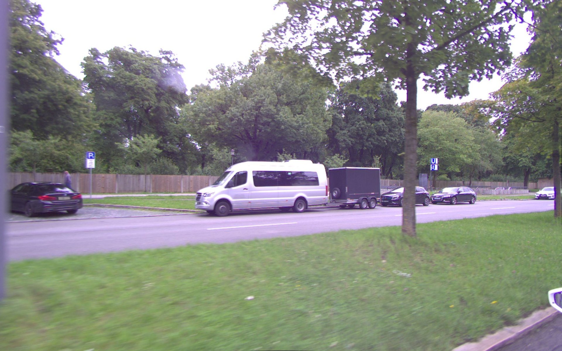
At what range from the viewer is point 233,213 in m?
13.7

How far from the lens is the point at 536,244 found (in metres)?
5.73

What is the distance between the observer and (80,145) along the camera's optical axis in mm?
28301

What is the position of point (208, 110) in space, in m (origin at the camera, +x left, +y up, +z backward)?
(4.90, 4.25, -18.98)

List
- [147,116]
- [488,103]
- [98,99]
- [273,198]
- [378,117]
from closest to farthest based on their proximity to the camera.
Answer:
[488,103] < [273,198] < [98,99] < [147,116] < [378,117]

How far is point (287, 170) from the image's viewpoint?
50.6ft

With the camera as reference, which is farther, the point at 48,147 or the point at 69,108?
the point at 48,147

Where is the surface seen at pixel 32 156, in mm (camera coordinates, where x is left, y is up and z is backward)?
(19904, 1573, -22898)

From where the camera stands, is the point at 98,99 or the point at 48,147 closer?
the point at 48,147

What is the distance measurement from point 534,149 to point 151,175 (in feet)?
98.1

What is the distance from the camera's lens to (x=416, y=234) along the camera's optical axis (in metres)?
5.63

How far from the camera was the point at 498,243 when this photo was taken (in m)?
5.70

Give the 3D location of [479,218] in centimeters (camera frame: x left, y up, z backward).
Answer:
(-670, -134, -986)

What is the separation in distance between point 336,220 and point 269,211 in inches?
192

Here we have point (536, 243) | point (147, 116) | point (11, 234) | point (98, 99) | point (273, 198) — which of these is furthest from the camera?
point (147, 116)

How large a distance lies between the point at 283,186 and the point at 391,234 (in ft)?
31.9

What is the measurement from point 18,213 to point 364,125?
143ft

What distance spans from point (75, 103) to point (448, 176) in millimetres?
69261

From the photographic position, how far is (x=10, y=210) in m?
13.6

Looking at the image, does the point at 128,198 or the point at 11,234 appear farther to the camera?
the point at 128,198

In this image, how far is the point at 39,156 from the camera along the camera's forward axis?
84.1ft

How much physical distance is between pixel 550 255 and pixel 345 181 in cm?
1298

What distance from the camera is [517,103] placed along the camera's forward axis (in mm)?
9289
